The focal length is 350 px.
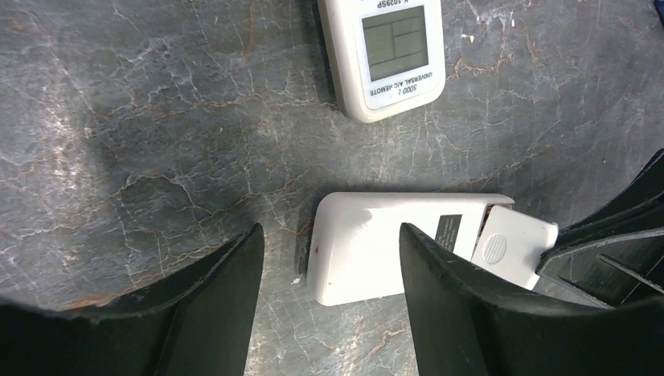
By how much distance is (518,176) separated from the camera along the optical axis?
0.230 m

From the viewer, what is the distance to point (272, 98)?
0.140m

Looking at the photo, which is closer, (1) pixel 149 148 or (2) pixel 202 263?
(2) pixel 202 263

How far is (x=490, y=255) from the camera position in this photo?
0.198 m

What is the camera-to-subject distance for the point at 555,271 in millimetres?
179

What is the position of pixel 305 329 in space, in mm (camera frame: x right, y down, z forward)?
(-14, 74, 182)

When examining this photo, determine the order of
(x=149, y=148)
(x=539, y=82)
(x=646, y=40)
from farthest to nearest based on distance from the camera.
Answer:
(x=646, y=40) > (x=539, y=82) > (x=149, y=148)

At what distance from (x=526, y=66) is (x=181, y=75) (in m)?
0.188

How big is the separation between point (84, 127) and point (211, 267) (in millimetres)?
67

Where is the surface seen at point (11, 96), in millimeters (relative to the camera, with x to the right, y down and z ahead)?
(-96, -28, 104)

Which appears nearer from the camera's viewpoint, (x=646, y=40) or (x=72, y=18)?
(x=72, y=18)

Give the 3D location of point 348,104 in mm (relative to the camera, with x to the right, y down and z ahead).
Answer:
(6, -32, 135)

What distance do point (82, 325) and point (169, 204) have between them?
97 millimetres

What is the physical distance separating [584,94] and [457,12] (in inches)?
5.31

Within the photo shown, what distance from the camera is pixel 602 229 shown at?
0.600ft

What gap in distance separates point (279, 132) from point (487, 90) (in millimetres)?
123

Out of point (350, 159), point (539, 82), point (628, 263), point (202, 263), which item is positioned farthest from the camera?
point (539, 82)

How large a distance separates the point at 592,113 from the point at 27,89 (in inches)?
12.47

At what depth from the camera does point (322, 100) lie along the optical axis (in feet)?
0.492

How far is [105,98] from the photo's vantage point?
115mm

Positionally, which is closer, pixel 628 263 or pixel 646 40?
pixel 628 263

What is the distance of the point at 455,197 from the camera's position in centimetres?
18.6

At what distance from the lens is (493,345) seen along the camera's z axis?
6.1 centimetres
